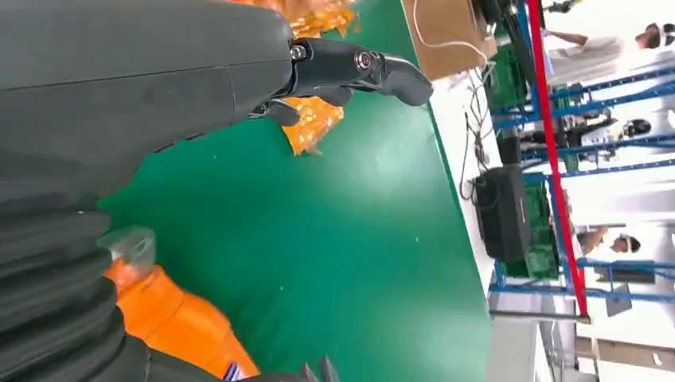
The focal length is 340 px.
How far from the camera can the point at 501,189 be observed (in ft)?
3.052

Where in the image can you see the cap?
[131, 246]

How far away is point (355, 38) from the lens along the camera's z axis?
0.511 meters

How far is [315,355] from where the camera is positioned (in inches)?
15.33

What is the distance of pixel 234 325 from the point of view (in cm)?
30.9
